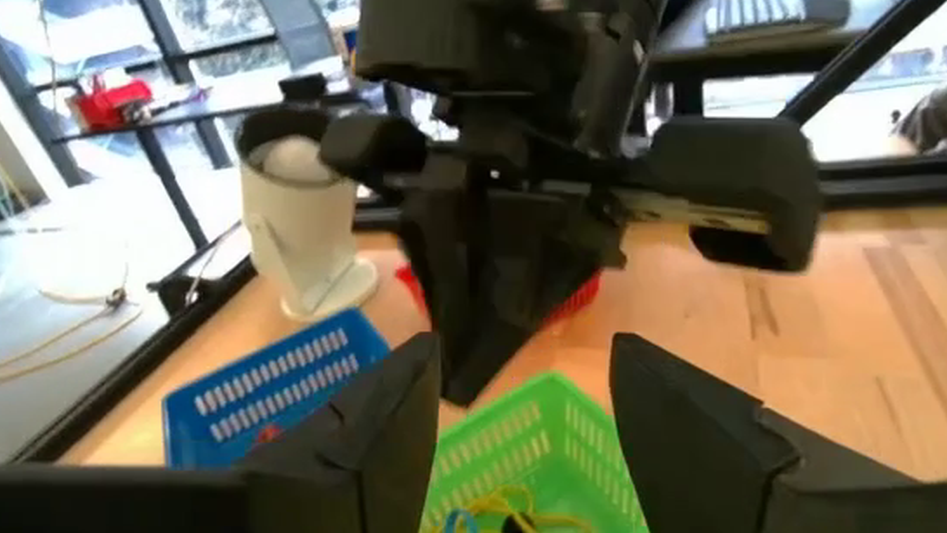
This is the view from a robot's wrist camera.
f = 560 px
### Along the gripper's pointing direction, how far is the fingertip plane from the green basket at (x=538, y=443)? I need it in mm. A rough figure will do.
~183 millimeters.

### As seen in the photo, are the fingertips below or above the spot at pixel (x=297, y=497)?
Above.

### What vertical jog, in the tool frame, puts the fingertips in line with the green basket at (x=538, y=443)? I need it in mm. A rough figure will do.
Down by 163 millimeters.

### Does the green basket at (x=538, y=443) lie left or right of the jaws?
Right.

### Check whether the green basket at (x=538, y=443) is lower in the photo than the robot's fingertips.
Yes.

